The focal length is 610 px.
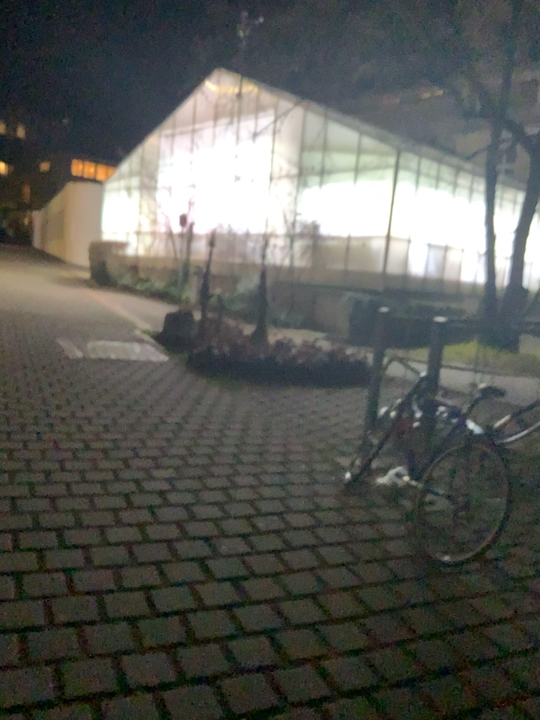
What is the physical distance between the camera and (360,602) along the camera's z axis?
2.66m

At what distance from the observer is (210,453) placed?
438cm

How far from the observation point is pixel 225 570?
109 inches

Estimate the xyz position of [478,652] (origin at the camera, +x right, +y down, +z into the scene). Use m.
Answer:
(0.83, 1.19, 2.41)

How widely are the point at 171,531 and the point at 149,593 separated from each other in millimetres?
573

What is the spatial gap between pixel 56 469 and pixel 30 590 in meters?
1.33

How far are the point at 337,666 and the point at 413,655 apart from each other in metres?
0.33

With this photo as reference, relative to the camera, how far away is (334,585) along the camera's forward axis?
9.10 ft

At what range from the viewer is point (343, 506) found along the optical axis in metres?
3.67

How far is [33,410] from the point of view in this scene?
15.7 feet

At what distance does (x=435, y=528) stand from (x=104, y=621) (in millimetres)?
1992

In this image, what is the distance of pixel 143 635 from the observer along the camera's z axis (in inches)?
88.4

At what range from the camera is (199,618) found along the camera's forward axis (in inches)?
94.3

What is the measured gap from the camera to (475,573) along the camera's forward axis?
3.05 meters

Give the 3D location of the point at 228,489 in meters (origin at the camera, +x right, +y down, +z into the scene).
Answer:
(-0.25, 0.84, 3.74)

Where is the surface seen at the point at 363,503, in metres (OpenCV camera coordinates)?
(0.58, 0.93, 3.75)
